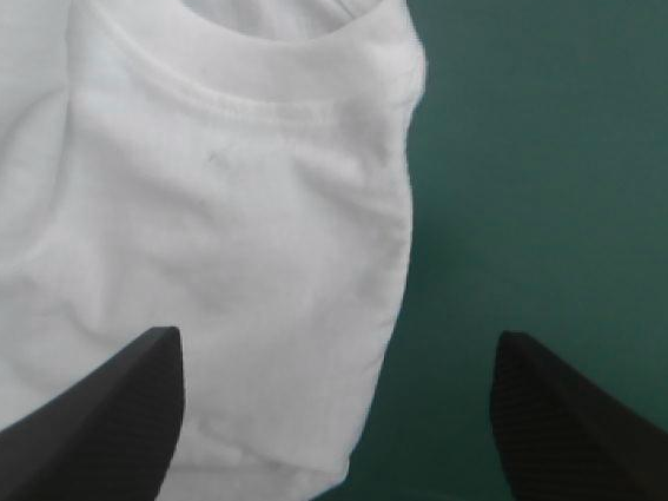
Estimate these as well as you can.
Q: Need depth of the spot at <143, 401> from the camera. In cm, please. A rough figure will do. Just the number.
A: 10
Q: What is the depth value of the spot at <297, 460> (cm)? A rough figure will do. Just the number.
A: 20
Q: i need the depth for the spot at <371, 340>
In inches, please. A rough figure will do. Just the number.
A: 8
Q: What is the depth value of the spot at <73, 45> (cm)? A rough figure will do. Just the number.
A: 17
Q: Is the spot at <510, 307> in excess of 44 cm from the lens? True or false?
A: False
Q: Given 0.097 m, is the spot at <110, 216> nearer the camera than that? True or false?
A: False
